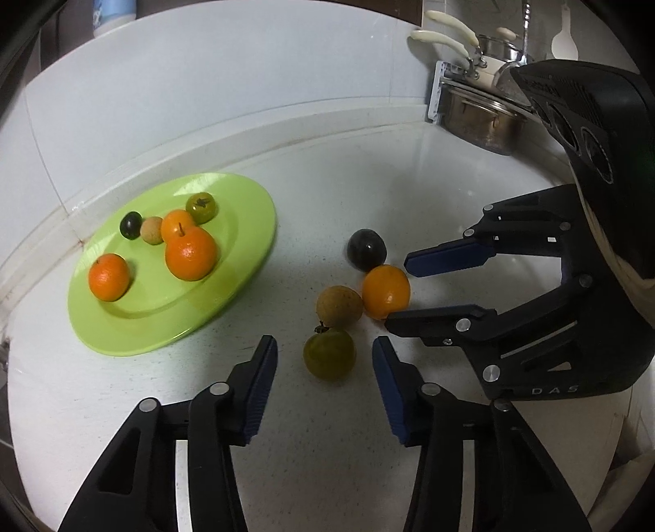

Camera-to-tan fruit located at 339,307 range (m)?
0.140 metres, roughly.
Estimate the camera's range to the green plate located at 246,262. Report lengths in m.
Its depth is about 0.164 metres.
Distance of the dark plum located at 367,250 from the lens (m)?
Roughly 0.168 metres from the viewpoint.
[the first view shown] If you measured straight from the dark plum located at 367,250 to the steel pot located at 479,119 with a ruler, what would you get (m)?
They're about 0.459 metres apart.
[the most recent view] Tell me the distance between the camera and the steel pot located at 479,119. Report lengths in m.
0.363 metres.
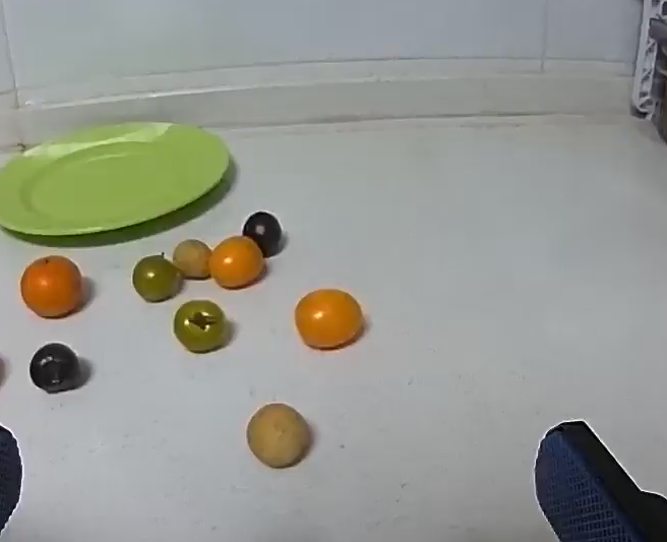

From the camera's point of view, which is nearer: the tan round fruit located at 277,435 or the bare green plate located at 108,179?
The tan round fruit is nearer.
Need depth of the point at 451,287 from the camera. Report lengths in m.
Approximately 0.397 metres.
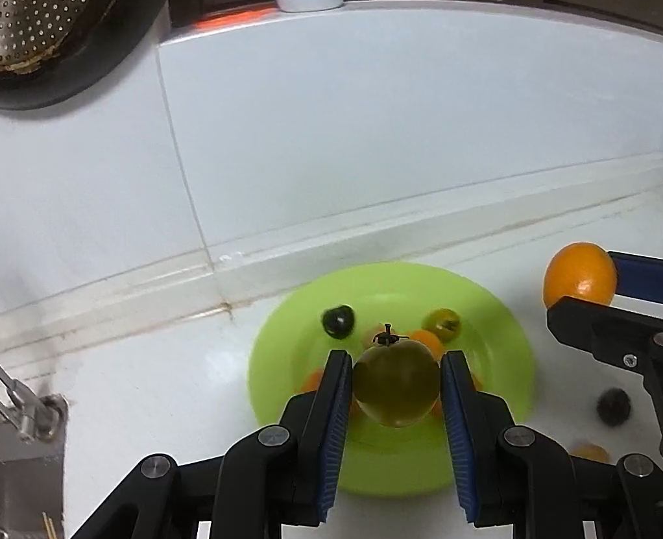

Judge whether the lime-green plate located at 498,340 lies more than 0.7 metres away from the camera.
nope
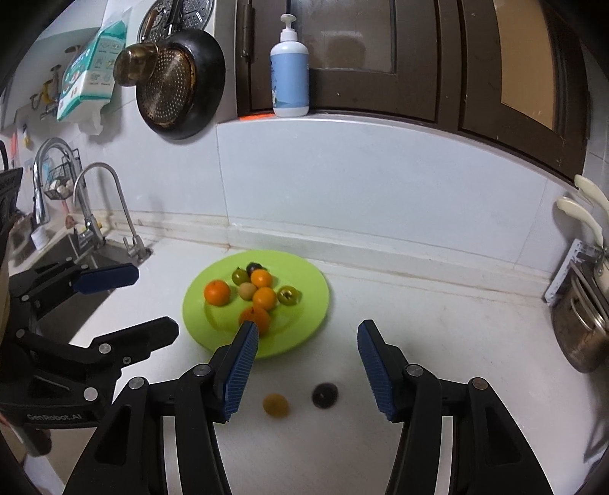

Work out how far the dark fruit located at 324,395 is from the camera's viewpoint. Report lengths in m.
About 0.208 metres.
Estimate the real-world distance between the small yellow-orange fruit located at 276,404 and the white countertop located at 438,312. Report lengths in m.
Close to 0.272 metres.
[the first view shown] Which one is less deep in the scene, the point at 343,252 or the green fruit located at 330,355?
Looks like the green fruit located at 330,355.
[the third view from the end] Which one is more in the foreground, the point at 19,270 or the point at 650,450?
That's the point at 650,450.
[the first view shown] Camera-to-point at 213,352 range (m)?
Its depth is about 0.140 metres.
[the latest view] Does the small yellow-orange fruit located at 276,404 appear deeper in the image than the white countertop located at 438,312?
nope
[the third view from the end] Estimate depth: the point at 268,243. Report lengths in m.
I'd say 0.420 metres.
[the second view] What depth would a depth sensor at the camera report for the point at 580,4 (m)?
Around 0.620 metres.
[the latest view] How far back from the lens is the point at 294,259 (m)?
Somewhere near 0.397 metres.
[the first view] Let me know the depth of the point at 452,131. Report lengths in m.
I'd say 0.439 metres.
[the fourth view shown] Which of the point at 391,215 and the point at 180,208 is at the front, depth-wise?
Closer: the point at 391,215
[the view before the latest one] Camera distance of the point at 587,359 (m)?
0.278 metres or so.
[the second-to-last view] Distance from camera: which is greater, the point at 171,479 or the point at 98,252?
Farther: the point at 98,252
